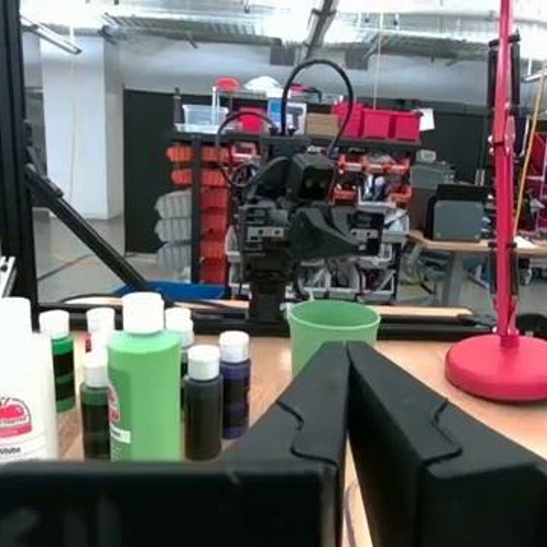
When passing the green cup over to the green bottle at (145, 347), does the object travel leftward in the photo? yes
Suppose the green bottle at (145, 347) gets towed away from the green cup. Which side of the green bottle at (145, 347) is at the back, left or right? right
